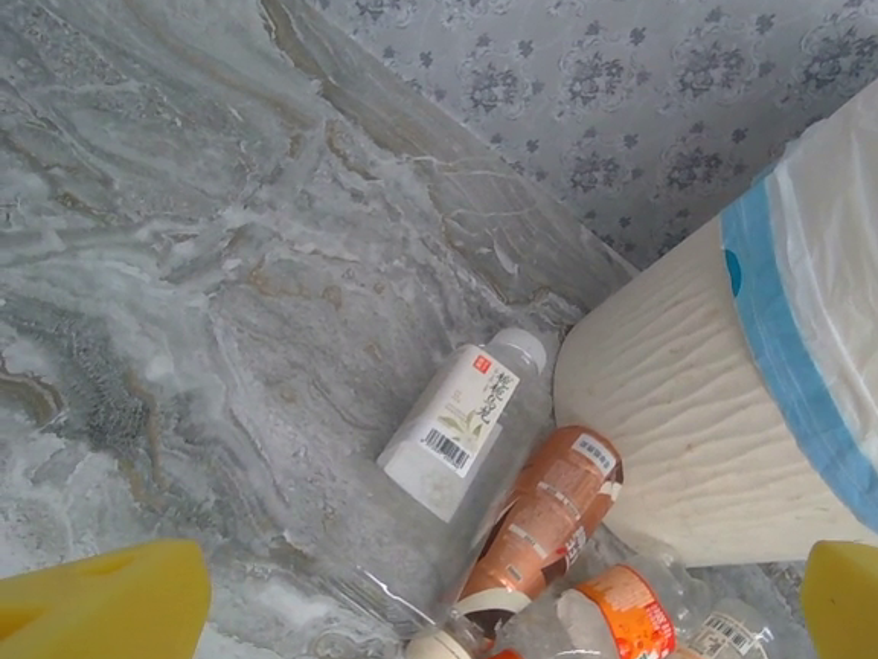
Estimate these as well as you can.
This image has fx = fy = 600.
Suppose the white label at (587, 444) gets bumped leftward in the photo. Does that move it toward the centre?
yes
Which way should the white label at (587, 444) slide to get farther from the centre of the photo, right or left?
right
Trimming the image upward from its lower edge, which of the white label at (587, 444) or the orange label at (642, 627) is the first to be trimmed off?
the orange label
